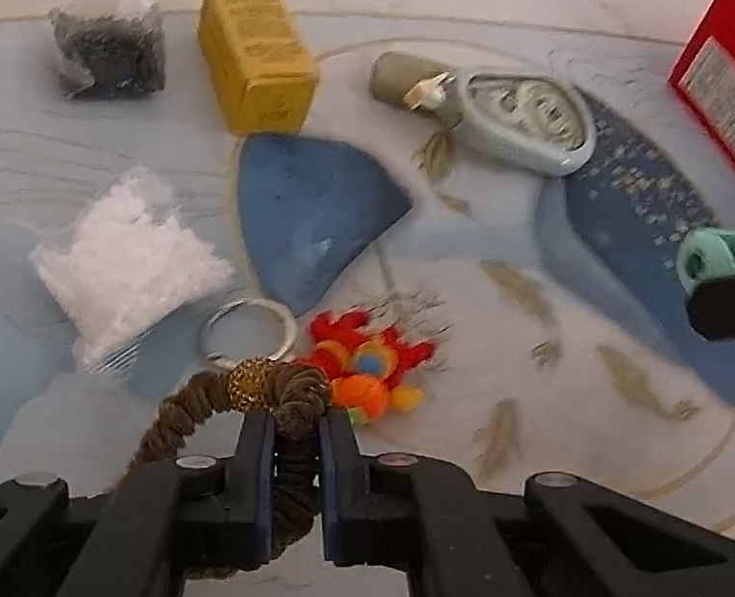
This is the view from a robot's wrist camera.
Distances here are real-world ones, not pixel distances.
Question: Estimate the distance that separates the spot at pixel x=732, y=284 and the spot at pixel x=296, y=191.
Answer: Estimated: 17 centimetres.

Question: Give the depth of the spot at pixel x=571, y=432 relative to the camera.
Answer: Depth: 25 centimetres.

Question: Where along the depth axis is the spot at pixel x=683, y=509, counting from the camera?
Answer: About 25 centimetres.

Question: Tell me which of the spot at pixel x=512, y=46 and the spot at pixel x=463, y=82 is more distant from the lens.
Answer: The spot at pixel x=512, y=46, I'd say.

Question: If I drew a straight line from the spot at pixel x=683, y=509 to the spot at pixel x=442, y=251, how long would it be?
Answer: About 14 centimetres, straight-line.

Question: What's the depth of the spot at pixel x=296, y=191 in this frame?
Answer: About 28 centimetres.

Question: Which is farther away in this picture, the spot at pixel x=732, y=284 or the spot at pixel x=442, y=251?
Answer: Looks like the spot at pixel x=442, y=251.

